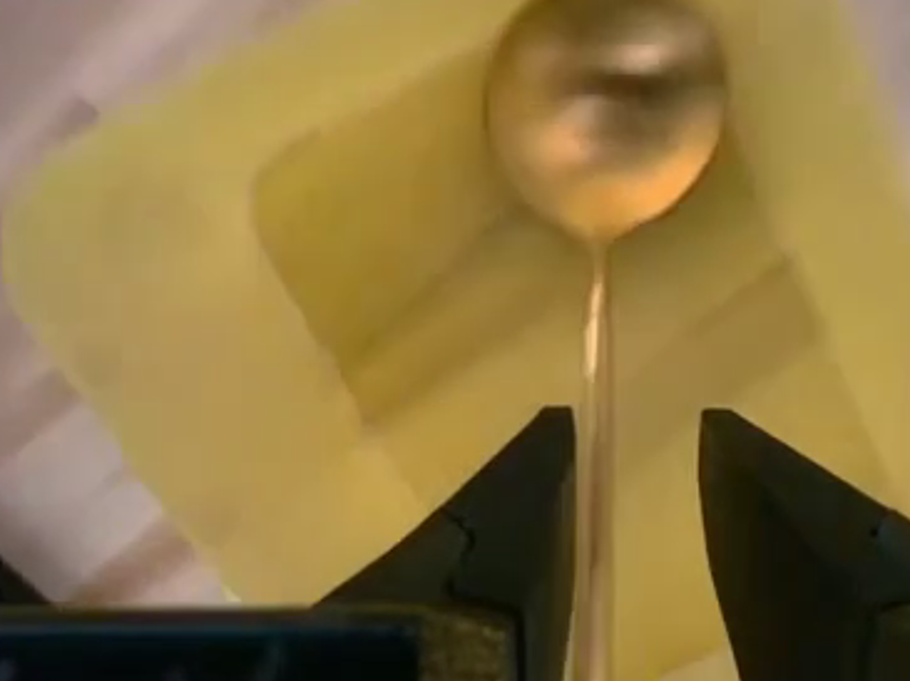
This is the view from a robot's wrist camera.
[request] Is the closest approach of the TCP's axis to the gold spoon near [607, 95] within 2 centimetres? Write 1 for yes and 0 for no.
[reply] 0
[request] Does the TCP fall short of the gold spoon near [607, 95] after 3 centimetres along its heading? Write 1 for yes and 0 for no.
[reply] 1
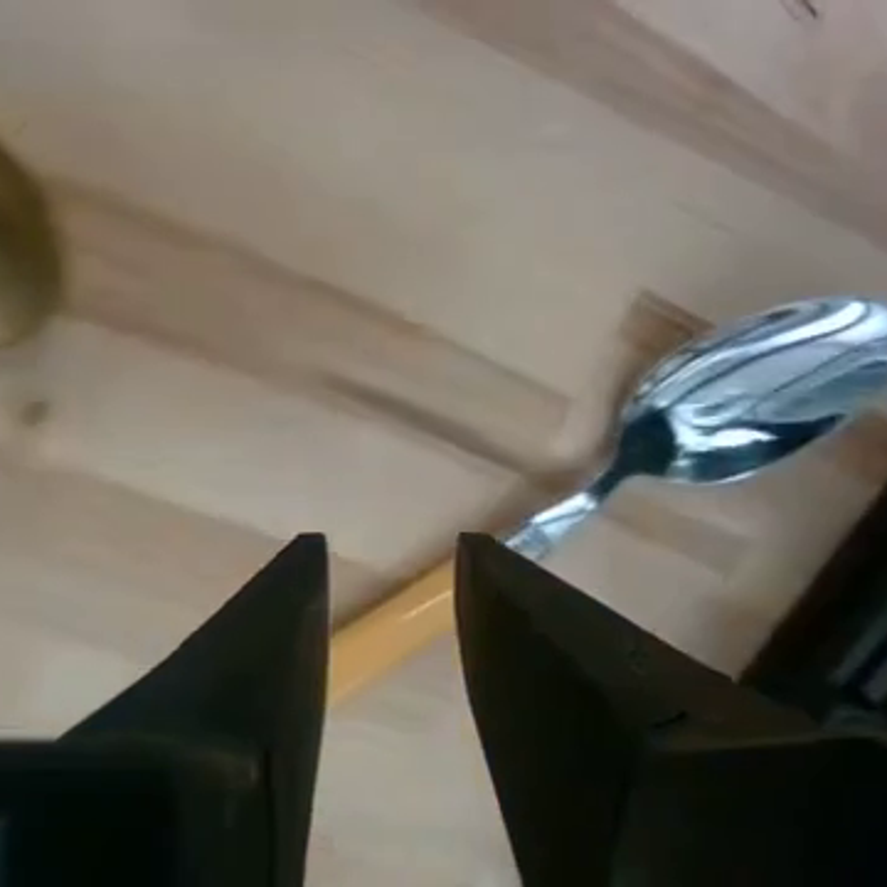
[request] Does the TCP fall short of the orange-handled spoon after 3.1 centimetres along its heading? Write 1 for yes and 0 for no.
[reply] 1
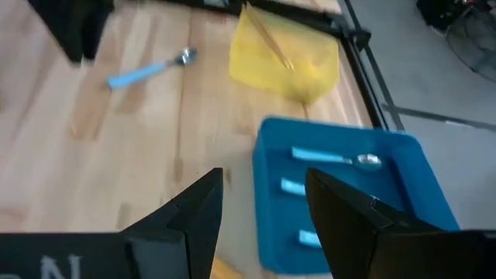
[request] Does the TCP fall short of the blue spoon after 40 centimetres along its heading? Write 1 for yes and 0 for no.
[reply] 0
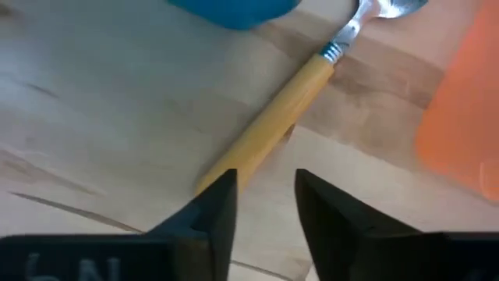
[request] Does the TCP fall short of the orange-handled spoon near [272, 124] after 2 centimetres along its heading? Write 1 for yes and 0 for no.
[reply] 1
